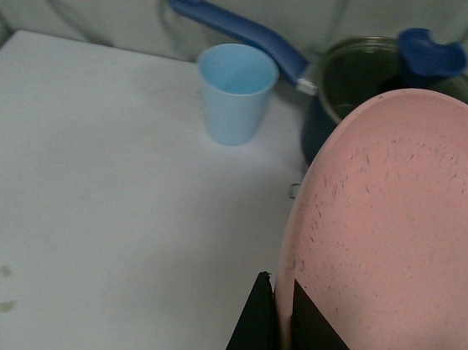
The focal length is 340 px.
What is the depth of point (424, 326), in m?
0.141
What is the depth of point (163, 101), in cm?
40.3
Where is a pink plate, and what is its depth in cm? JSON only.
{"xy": [395, 242], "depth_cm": 14.6}
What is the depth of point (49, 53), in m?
0.426
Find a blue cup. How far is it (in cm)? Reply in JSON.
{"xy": [239, 73], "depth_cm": 35.1}
